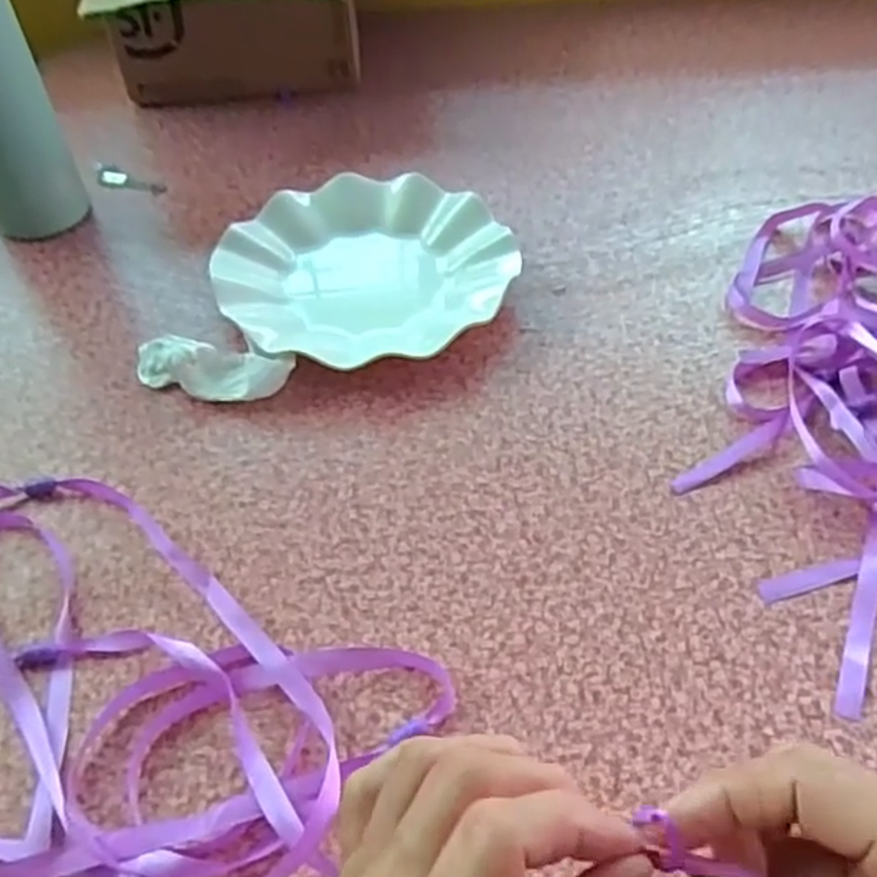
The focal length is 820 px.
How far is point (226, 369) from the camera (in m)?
0.457
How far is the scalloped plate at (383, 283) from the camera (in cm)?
52.3
